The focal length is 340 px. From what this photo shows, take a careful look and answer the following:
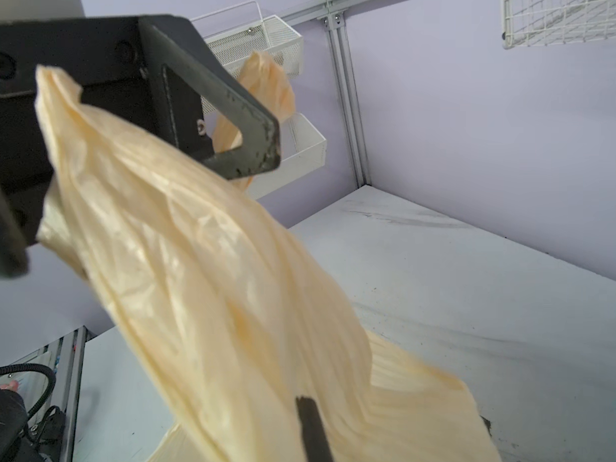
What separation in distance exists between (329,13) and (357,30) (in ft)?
0.226

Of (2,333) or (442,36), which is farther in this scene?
(2,333)

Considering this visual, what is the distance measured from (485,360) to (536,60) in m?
0.359

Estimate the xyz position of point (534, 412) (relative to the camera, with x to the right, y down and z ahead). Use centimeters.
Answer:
(22.8, 17.2, 35.6)

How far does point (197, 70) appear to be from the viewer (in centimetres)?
11.2

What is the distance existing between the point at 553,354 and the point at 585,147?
0.241 m

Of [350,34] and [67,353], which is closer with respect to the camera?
[67,353]

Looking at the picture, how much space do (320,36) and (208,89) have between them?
2.339 ft

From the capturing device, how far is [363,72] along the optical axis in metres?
0.734

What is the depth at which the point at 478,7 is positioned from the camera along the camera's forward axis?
0.470m

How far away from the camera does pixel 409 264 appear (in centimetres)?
58.4

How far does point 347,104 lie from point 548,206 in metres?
0.458

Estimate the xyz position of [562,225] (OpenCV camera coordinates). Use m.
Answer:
(0.365, -0.009, 0.504)

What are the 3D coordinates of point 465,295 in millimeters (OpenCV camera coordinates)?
(225, 86, 499)

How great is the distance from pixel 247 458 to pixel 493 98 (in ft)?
1.883

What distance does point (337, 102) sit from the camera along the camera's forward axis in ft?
2.610

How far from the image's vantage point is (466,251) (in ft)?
1.877

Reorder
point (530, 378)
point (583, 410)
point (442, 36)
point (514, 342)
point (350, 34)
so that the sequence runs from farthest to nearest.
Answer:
point (350, 34)
point (442, 36)
point (514, 342)
point (530, 378)
point (583, 410)

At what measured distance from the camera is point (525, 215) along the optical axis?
0.548 meters

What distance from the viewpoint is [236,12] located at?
62.5 centimetres

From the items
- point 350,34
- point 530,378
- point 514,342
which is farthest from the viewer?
point 350,34

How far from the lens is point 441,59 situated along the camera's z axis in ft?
1.823

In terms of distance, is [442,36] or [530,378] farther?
[442,36]
